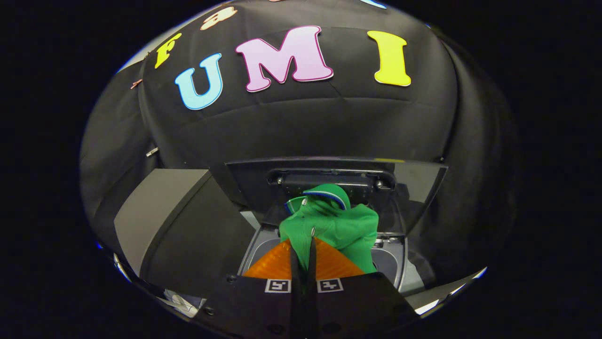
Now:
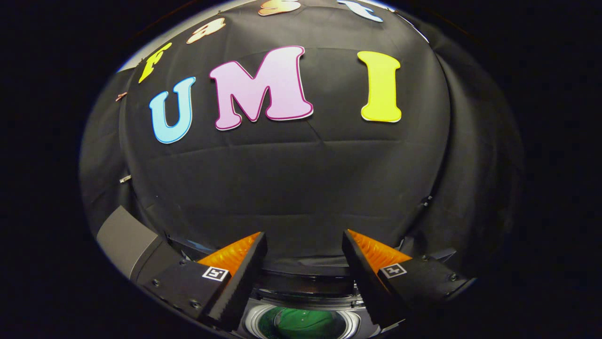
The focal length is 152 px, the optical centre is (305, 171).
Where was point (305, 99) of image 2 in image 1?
[326, 65]
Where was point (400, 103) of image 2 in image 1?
[409, 72]
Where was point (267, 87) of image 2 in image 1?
[292, 57]
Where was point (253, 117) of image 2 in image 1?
[281, 80]
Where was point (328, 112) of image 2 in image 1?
[346, 75]
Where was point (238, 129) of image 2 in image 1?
[267, 90]
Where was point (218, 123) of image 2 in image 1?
[249, 86]
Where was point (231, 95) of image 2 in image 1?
[259, 64]
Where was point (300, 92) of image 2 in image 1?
[321, 60]
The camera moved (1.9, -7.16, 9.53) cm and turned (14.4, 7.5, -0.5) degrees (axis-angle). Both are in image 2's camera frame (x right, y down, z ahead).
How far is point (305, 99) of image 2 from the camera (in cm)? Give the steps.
Match in image 1: (326, 65)
Lens distortion: too large to triangulate
Estimated depth: about 44.2 cm
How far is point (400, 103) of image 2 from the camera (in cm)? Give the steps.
Match in image 1: (409, 72)
Lens distortion: too large to triangulate
Estimated depth: about 43.3 cm
